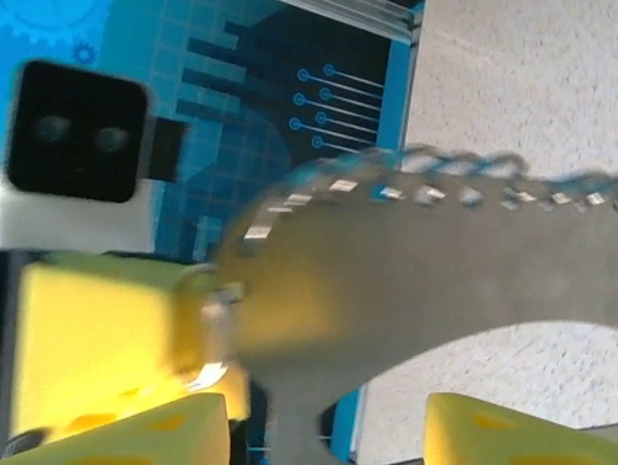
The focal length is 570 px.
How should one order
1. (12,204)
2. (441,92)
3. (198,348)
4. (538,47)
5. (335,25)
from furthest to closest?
(335,25)
(441,92)
(538,47)
(12,204)
(198,348)

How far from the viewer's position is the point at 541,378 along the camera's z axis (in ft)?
1.67

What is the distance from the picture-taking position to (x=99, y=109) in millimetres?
180

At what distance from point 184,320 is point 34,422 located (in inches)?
1.40

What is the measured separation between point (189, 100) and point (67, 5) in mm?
187

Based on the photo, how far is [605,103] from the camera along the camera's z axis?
1.611 ft

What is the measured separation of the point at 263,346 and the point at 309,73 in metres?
0.77

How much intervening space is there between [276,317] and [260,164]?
0.71 meters

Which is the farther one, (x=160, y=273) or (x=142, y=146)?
(x=142, y=146)

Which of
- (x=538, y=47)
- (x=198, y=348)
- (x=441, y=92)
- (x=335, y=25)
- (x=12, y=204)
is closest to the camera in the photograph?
(x=198, y=348)

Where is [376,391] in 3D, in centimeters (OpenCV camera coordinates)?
(8.8, 20.7, 74.8)

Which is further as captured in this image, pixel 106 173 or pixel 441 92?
pixel 441 92

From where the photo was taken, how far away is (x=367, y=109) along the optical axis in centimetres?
87.1

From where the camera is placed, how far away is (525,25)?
599 millimetres

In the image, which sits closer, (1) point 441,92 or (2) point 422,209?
(2) point 422,209

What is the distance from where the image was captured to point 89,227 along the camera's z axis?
0.19 meters

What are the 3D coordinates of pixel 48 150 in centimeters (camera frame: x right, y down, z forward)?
(-8.0, -2.5, 17.4)

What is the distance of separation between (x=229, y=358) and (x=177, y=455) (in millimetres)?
39

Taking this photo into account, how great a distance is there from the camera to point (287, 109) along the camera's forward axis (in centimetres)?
81.8

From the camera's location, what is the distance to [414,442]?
659 mm

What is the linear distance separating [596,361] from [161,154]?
412mm

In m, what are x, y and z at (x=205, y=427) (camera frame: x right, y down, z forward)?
(-0.014, 0.027, 0.080)

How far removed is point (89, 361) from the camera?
11.1 centimetres
